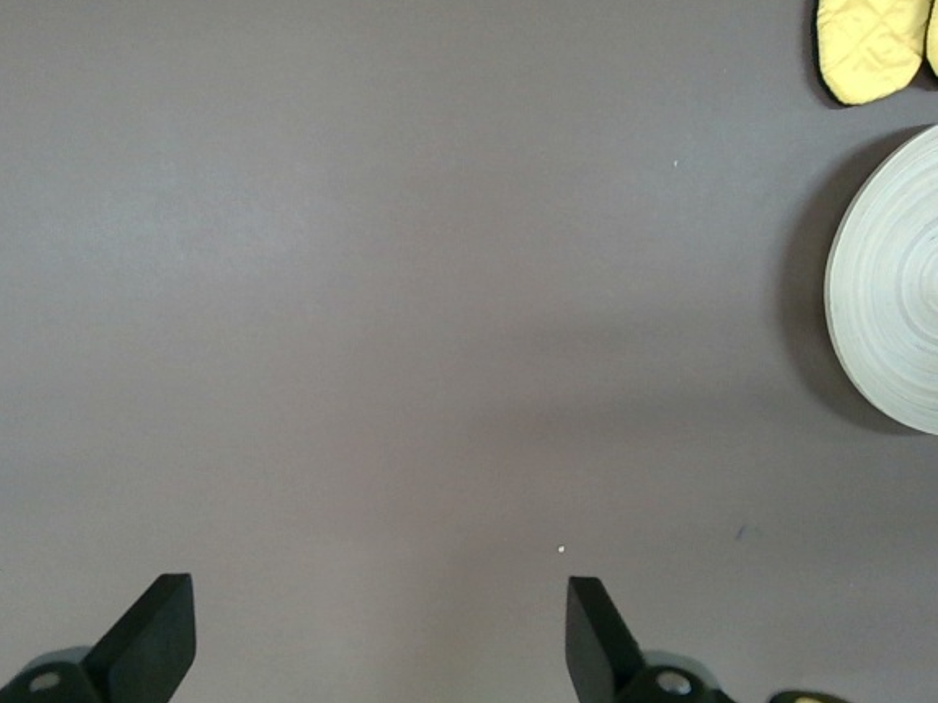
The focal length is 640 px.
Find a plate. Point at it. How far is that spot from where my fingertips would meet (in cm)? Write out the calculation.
Where the fingertips would meet: at (380, 614), depth ≈ 16.4 cm
Plate: at (881, 270), depth ≈ 59.3 cm
Ahead = object depth - fingertip depth = 59.3 - 16.4 = 42.9 cm
Right of the fingertips ≈ 44.7 cm
Down from the fingertips ≈ -16.1 cm
Distance = √(ahead² + right² + down²) = √(42.9² + 44.7² + (-16.1)²) = 64.0 cm
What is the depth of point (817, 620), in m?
0.673
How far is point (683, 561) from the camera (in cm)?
65.9
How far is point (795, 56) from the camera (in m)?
0.577
